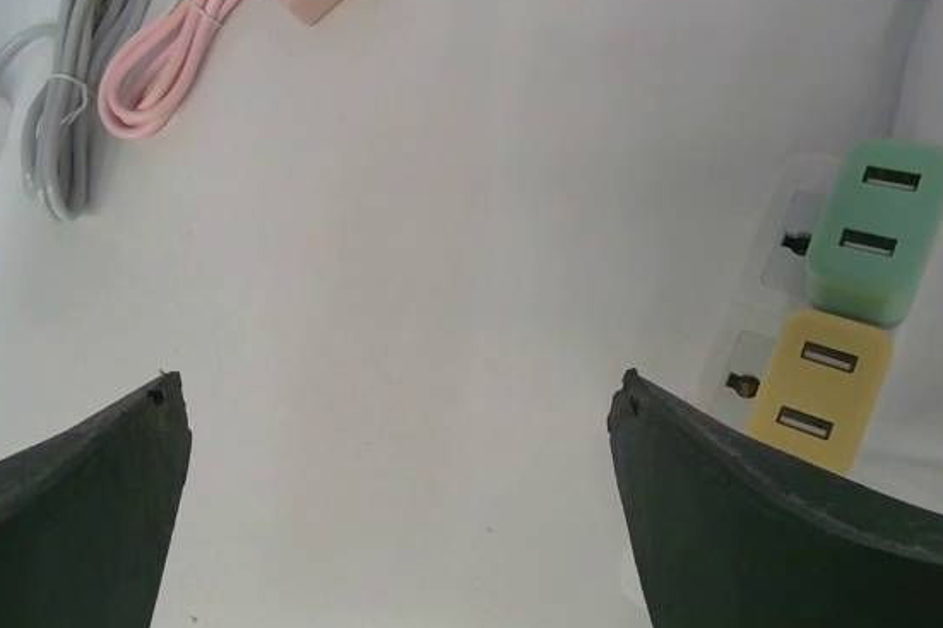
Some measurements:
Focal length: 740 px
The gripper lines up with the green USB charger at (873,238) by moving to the right.
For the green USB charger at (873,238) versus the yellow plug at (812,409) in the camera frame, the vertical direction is up.
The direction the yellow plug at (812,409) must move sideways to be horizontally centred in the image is left.
